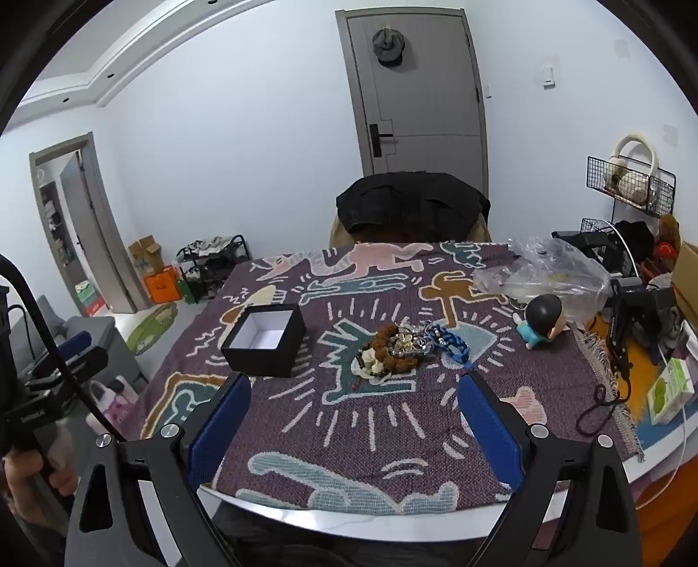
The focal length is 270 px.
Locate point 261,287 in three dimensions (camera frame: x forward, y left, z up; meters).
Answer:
(0.642, 0.227, 0.033)

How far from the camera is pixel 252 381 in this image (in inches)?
15.29

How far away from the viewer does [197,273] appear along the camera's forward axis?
201.9 cm

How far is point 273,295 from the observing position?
0.601m

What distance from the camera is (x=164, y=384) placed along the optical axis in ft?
1.251

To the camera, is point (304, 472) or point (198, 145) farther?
point (198, 145)

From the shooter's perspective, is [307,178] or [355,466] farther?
[307,178]

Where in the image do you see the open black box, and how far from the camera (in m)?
(264, 340), 0.465 m

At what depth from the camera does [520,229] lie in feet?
4.157

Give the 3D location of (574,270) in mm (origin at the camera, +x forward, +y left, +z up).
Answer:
(353, -390, 52)

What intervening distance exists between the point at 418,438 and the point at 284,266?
1.893 feet

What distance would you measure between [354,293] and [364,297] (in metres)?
0.029

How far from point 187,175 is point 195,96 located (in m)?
0.680

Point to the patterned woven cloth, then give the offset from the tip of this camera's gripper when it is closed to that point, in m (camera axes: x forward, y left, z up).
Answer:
(371,436), offset (0.161, -0.020, -0.126)

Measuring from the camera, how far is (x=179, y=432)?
64mm

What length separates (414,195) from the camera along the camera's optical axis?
80.1cm

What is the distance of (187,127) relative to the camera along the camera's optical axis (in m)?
1.480

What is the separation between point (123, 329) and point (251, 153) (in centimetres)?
219.1

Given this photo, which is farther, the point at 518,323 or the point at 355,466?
the point at 518,323
